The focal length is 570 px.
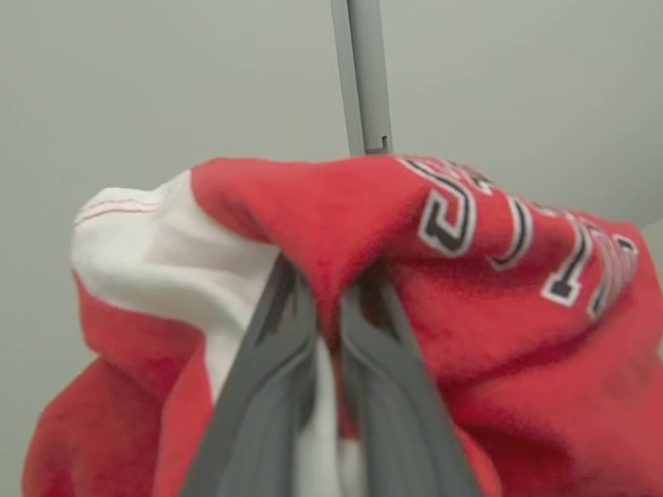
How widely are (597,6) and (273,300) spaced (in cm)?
110.9

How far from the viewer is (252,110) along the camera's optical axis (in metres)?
0.653

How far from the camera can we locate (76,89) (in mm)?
540

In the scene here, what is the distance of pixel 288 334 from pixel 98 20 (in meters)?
0.555

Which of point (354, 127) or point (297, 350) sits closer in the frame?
point (297, 350)

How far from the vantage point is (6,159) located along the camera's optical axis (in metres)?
0.519

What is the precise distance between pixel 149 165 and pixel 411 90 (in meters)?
0.379

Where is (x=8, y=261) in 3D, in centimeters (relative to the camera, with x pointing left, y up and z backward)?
(30.3, -1.3, -54.0)

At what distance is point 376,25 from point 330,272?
2.320 feet

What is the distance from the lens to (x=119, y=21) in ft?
1.792

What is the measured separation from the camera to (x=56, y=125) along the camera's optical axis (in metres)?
0.536

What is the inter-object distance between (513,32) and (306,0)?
0.384 metres

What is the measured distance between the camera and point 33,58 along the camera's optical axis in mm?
511

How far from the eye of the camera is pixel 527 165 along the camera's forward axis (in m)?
0.974

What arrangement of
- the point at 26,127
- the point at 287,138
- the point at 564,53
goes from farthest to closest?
the point at 564,53
the point at 287,138
the point at 26,127

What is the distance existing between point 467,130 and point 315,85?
0.938 feet

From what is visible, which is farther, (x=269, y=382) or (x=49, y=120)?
(x=49, y=120)

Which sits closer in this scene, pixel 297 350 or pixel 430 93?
pixel 297 350

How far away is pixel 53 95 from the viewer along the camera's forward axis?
529mm

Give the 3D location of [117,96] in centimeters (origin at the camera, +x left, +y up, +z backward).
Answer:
(21.2, 15.2, -56.3)

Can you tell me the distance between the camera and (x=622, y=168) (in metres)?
1.157

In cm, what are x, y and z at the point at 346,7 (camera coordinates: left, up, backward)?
(-1.9, 30.1, -69.5)

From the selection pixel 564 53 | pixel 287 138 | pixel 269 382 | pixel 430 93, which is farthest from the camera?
pixel 564 53
